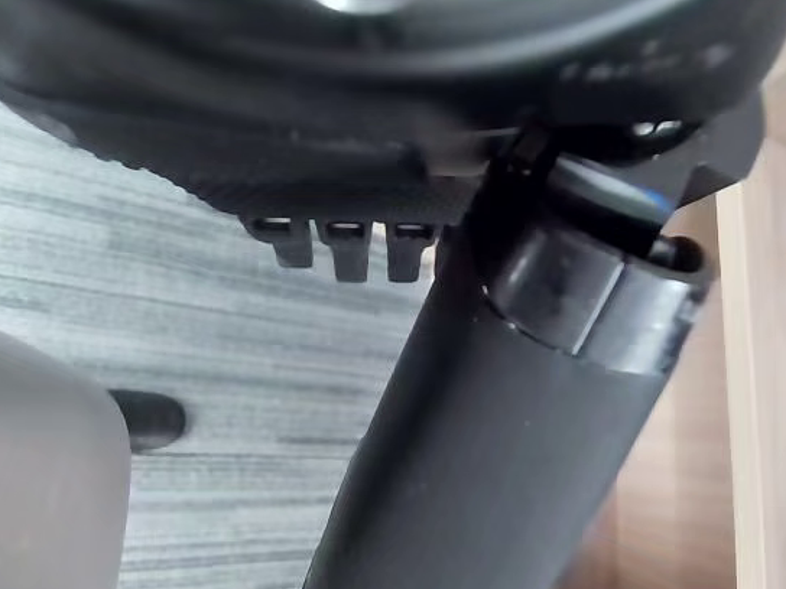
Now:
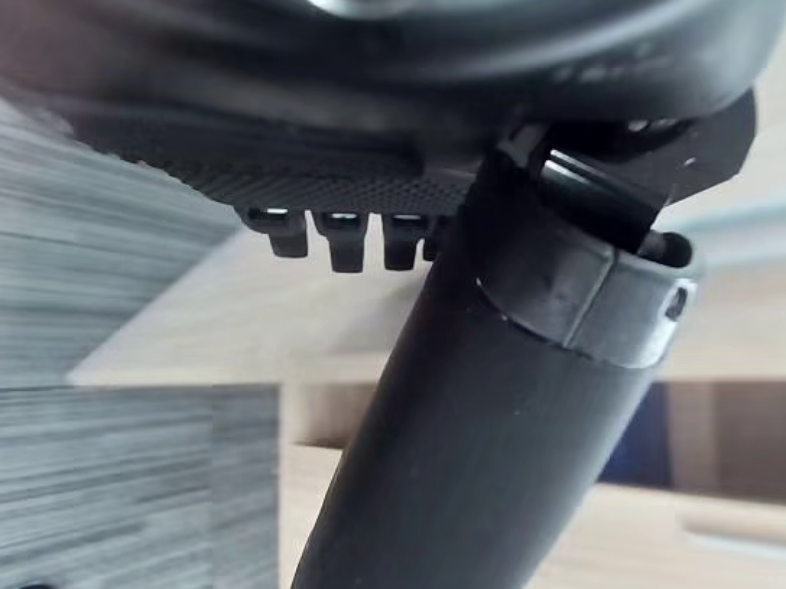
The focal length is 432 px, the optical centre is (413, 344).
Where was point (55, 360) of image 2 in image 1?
[204, 426]
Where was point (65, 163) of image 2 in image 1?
[238, 238]
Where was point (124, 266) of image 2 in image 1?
[278, 334]
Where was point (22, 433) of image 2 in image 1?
[164, 500]
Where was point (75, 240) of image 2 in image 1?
[238, 309]
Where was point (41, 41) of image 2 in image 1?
on the gripper
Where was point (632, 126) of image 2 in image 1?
on the gripper
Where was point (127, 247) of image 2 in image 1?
[283, 316]
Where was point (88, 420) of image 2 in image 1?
[225, 492]
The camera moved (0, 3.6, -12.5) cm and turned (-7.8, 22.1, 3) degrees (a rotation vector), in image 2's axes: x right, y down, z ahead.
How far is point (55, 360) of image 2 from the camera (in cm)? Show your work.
Match in image 1: (204, 426)
Lens distortion: small
With the camera's turn undone = (204, 426) rotated by (7.8, -22.1, -3) degrees = (-51, 402)
Shift in x = -51 − 55 = -106 px
Pixels from centre = -51 − 413 = -464 px
Depth = (focal length × move right − pixels from centre × move ahead) / shift = (432 × 0 − (-464) × (-12.5)) / (-106) = (0 − 5800) / (-106) = -5800 / (-106) = 54.7 cm
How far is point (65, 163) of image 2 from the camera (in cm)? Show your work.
Match in image 1: (238, 238)
Lens distortion: small
With the camera's turn undone = (238, 238) rotated by (7.8, -22.1, -3) degrees = (-35, 147)
Shift in x = -35 − 65 = -100 px
Pixels from centre = -35 − 413 = -448 px
Depth = (focal length × move right − pixels from centre × move ahead) / shift = (432 × 0 − (-448) × (-12.5)) / (-100) = (0 − 5600) / (-100) = -5600 / (-100) = 56.0 cm
